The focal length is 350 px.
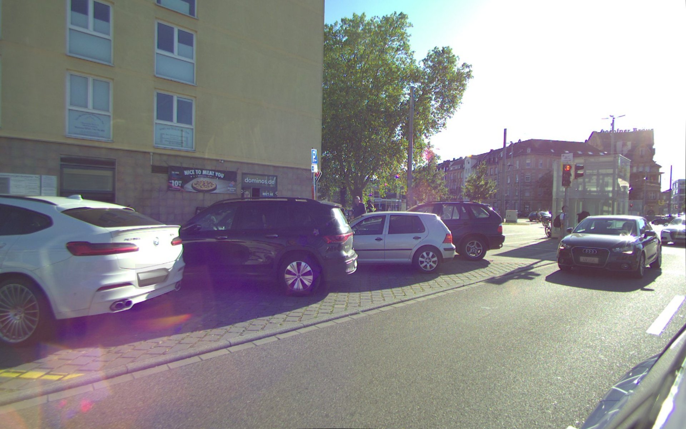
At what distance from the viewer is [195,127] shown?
49.7 feet

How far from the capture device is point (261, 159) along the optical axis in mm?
17156

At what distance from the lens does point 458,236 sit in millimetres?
10550

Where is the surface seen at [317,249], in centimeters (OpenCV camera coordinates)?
(-35, 63, 599)

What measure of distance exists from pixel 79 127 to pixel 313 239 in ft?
37.6

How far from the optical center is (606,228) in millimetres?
10098

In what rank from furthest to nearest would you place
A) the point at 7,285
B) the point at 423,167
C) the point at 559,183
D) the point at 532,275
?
the point at 423,167 → the point at 559,183 → the point at 532,275 → the point at 7,285

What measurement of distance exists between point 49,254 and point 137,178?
36.8 ft

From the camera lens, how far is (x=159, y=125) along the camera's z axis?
1434 centimetres

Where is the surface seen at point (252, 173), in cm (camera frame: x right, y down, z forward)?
(-416, -171, 1708)

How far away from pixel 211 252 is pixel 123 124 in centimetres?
968

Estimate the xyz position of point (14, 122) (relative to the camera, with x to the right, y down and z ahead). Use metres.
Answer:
(-10.37, -2.71, 11.35)

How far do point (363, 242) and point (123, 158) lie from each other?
1041 centimetres

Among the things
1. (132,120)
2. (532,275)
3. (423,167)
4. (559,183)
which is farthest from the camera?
(423,167)

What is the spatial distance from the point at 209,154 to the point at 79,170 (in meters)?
4.72

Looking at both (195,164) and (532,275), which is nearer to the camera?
(532,275)

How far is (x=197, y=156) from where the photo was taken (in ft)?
50.0

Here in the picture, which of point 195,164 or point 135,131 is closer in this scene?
point 135,131

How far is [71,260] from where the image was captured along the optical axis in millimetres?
3767

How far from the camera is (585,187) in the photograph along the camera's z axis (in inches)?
717

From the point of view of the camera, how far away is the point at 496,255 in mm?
11316

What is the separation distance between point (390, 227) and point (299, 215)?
3.20 metres

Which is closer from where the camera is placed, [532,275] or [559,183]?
[532,275]
